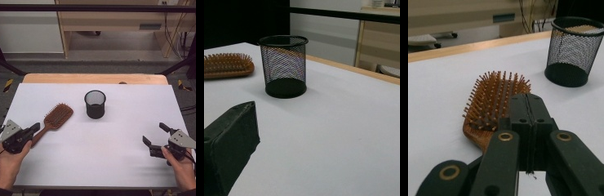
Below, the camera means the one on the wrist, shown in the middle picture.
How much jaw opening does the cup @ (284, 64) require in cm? 7.5
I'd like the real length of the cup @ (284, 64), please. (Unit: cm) 12.7
